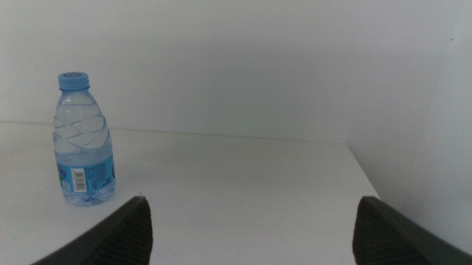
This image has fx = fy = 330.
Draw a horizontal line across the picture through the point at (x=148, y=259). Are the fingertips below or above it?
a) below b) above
b)
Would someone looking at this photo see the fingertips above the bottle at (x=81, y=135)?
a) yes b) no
b)
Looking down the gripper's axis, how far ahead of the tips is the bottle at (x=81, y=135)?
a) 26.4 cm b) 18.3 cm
a)
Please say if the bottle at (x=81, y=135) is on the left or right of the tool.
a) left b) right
a)
